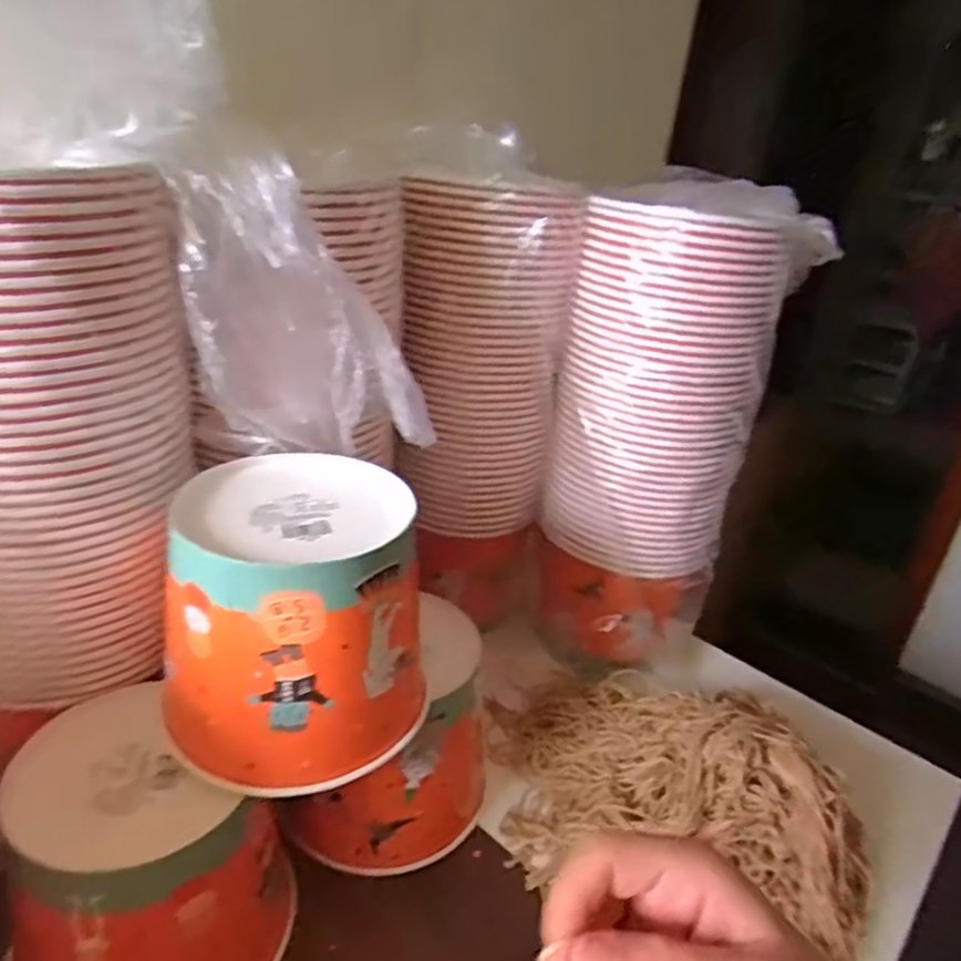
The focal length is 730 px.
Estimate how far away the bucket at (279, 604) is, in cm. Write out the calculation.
Endpoints: (294, 453), (294, 796)
Physical size: about 20.1 cm
Apparent size = 796 - 453 = 343 px
Distance from the camera = focal length * physical size / apparent size = 730 * 20.1 / 343 = 42.8 cm
